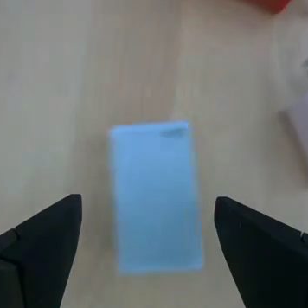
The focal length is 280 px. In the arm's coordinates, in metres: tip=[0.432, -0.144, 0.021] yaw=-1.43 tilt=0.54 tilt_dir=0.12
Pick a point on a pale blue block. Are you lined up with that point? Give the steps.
Pale blue block: pixel (157, 195)
Going straight down, the gripper lands at: (145, 207)
Offset right in the picture ~ 0.006 m
Offset up in the picture ~ 0.004 m
Picture right, in the arm's axes = (cos(yaw), sin(yaw)) = (cos(-1.43), sin(-1.43)) = (0.140, -0.990)
Picture up, in the arm's axes = (-sin(yaw), cos(yaw)) = (0.990, 0.140)
Move = offset right * picture right + offset up * picture up = 0.006 * (0.140, -0.990) + 0.004 * (0.990, 0.140) = (0.005, -0.005) m
Target = tip + move = (0.432, -0.144) + (0.005, -0.005) = (0.437, -0.149) m
Length of the move = sqrt(0.005**2 + (-0.005)**2) = 0.007 m
Lined up (within 0.02 m)? 0.007 < 0.02, so yes
